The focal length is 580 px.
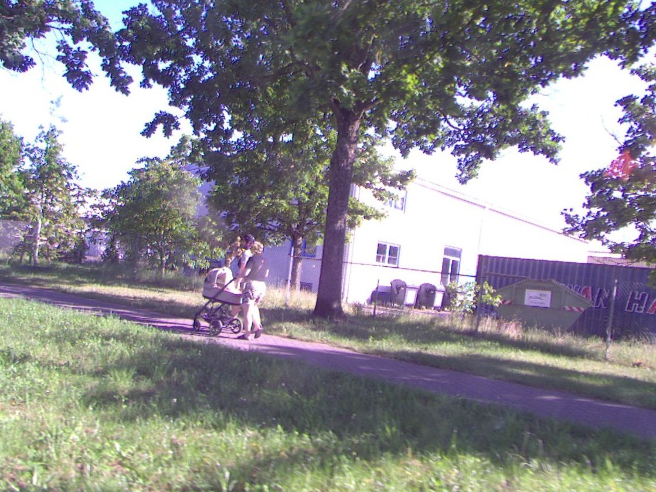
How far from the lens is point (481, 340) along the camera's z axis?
44.6 feet

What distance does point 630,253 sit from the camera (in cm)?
1585

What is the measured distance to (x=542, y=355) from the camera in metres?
12.0

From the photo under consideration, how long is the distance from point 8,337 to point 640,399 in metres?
8.71

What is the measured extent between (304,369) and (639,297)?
18992 millimetres

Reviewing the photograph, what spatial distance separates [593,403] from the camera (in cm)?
755

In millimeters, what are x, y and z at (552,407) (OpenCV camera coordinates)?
(2734, 1900, 6941)

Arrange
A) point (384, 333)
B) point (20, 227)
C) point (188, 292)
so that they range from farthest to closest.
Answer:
point (20, 227) → point (188, 292) → point (384, 333)

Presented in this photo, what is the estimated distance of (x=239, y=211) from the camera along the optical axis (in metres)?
20.2

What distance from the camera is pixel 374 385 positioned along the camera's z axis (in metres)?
6.72

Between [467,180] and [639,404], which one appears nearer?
[639,404]

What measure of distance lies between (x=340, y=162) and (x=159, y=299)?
591 cm

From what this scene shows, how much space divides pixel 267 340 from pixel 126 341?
8.81 ft

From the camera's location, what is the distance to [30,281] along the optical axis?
16454 mm

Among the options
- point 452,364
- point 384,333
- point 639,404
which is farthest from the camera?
point 384,333

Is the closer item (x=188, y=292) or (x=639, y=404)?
(x=639, y=404)

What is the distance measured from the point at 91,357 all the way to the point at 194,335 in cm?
296

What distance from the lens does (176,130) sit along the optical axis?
51.5ft

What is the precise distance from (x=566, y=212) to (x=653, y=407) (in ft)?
27.4

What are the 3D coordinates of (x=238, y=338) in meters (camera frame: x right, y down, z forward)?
(-1.52, 1.52, 9.77)

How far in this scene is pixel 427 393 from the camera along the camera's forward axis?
6463 mm

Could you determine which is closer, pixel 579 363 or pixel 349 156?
pixel 579 363

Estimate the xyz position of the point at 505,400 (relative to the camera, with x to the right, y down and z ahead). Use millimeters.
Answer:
(2216, 1871, 7154)
